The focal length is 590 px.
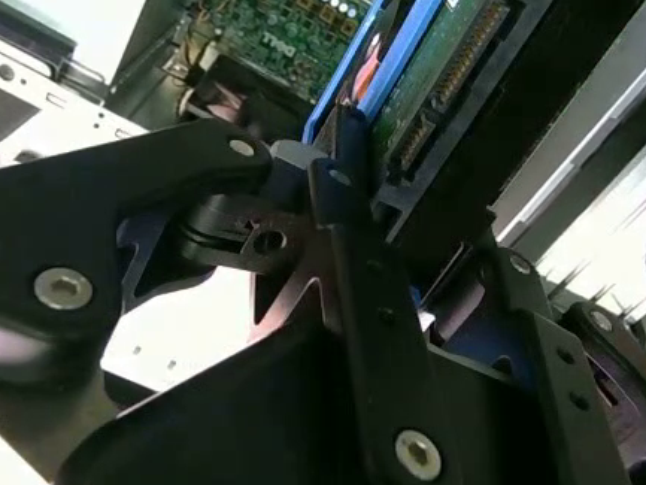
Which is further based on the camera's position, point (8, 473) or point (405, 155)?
point (405, 155)

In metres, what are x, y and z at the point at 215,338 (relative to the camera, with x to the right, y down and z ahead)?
(-0.112, 0.100, 0.634)

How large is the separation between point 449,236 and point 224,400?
0.074m

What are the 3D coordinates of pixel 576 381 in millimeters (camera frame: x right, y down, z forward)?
(39, 21, 90)

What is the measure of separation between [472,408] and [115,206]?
0.191 feet

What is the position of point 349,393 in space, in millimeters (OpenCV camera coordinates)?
(3, 18, 72)

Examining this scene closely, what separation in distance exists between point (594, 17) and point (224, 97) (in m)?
0.278

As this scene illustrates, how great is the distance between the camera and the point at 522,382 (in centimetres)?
9.2

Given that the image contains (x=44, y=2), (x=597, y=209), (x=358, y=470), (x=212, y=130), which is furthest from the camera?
(x=597, y=209)

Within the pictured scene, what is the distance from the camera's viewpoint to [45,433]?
6.7 centimetres

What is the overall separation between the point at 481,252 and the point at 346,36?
1.112ft

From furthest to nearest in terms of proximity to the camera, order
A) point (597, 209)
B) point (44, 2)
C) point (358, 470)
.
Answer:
point (597, 209), point (44, 2), point (358, 470)

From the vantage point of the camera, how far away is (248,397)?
0.237ft

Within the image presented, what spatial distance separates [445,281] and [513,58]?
2.00 inches

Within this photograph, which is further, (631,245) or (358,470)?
(631,245)

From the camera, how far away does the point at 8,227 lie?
74 mm

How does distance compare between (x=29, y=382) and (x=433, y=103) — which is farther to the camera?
(x=433, y=103)

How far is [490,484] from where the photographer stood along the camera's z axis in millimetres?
75

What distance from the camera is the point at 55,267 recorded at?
7.2cm

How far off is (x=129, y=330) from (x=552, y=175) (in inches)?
18.73

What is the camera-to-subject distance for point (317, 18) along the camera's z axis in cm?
42.3

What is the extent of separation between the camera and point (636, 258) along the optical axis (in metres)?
0.548

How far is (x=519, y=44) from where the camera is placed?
10.8 cm
